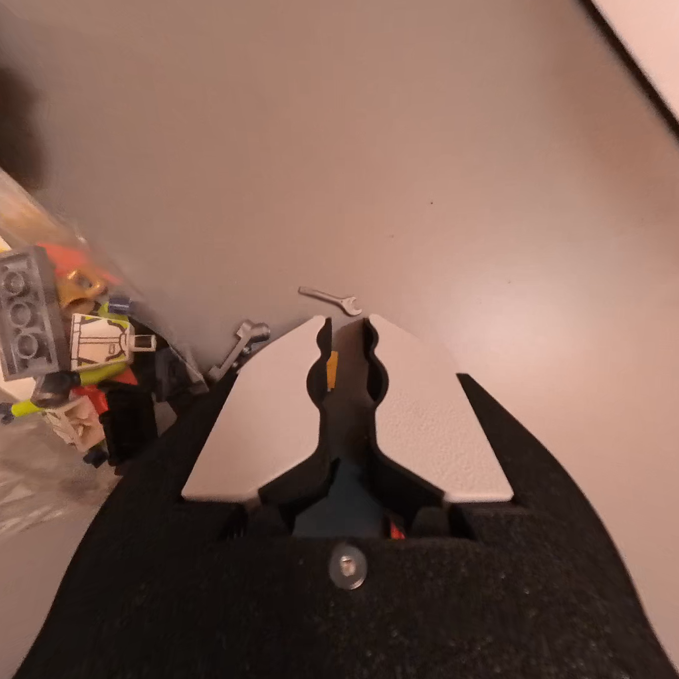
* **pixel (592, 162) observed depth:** 0.148 m
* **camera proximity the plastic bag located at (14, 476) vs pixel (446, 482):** pixel (446, 482)
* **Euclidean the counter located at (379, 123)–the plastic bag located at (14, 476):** 0.224 m
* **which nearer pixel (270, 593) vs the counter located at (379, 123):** pixel (270, 593)
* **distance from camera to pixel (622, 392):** 0.142 m
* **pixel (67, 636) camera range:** 0.046 m
